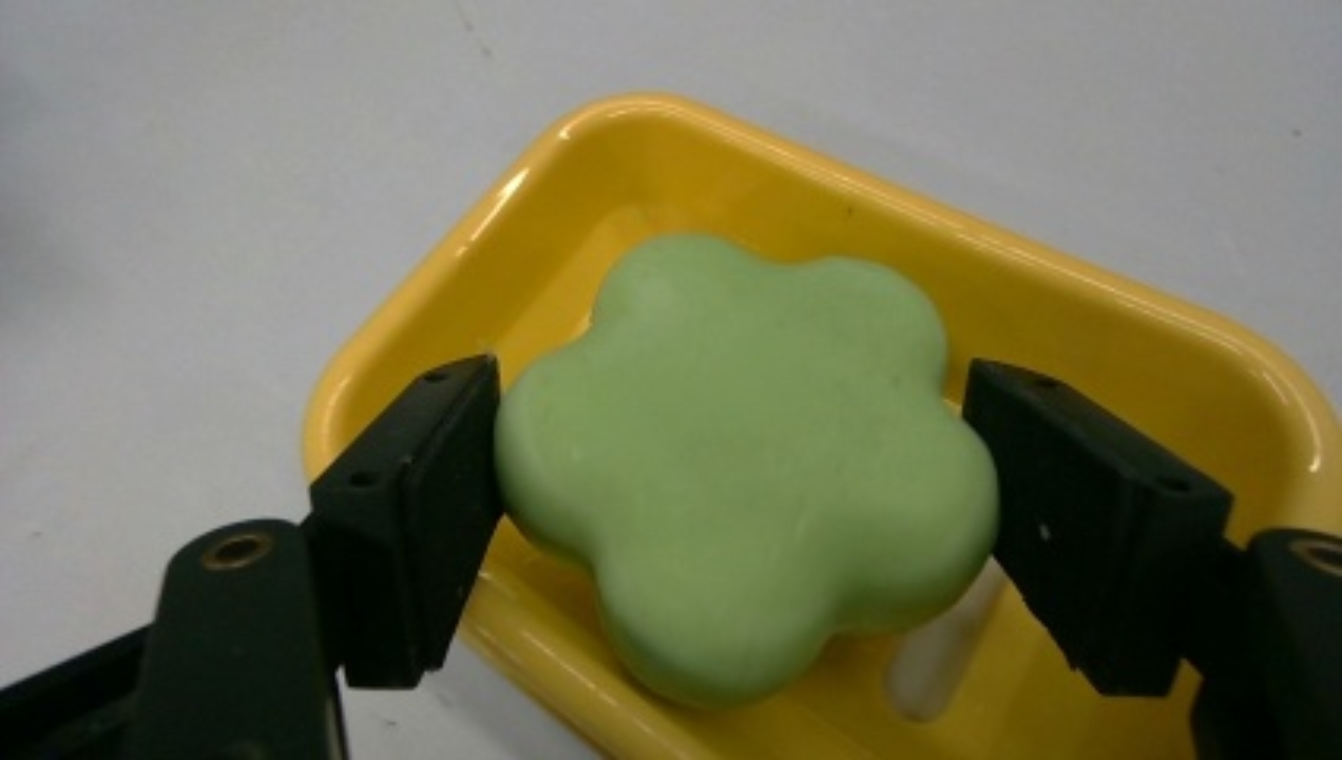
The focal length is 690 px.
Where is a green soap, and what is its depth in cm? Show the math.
Pixel: (742, 463)
Edges: (545, 544), (944, 357)
Apparent size = sqrt((944 - 545)^2 + (544 - 357)^2) = 441 px
True size: about 5.0 cm
Distance from the camera = focal length * true size / apparent size = 690 * 5.0 / 441 = 7.8 cm
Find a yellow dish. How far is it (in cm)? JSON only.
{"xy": [644, 166], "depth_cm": 13.1}
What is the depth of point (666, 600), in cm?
7.7
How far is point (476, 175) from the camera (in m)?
0.17
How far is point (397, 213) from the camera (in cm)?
16.8
